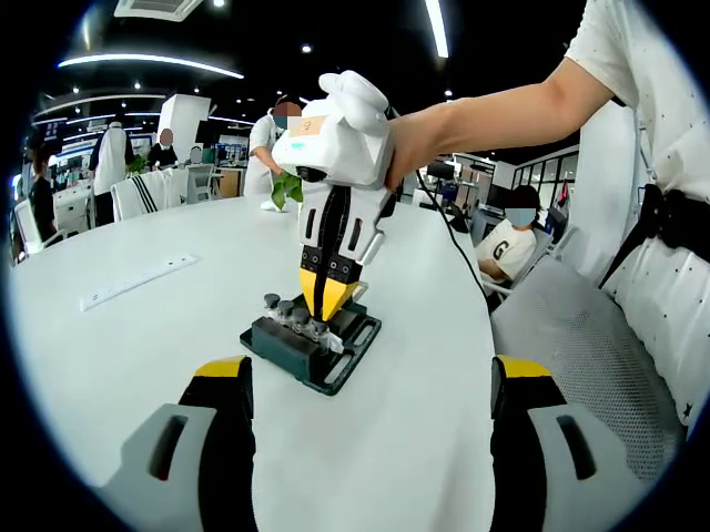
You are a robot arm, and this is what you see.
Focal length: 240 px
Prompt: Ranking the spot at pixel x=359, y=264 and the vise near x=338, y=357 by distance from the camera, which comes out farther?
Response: the vise near x=338, y=357

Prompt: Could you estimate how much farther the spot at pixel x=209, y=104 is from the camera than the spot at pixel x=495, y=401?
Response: 3689 mm

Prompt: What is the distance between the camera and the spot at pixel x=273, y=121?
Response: 1292 mm

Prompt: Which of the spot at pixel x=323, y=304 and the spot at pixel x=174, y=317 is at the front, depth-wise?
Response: the spot at pixel x=323, y=304

